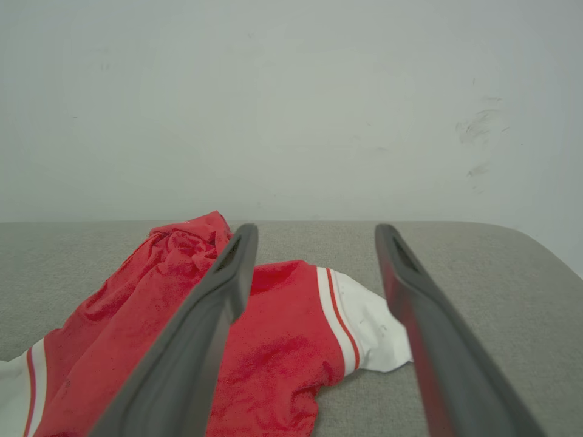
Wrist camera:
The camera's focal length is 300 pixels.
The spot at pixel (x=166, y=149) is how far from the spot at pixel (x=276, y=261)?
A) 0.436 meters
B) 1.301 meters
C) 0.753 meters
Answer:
A) 0.436 meters
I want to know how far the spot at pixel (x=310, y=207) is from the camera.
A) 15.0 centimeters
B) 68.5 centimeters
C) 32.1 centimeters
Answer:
B) 68.5 centimeters
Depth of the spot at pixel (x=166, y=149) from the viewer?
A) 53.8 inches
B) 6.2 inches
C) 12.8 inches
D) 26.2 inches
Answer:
D) 26.2 inches
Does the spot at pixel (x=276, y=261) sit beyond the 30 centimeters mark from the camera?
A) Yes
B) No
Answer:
A) Yes
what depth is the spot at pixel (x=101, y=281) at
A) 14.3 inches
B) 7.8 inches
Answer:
A) 14.3 inches
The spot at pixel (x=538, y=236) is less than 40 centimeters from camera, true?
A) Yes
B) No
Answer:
B) No
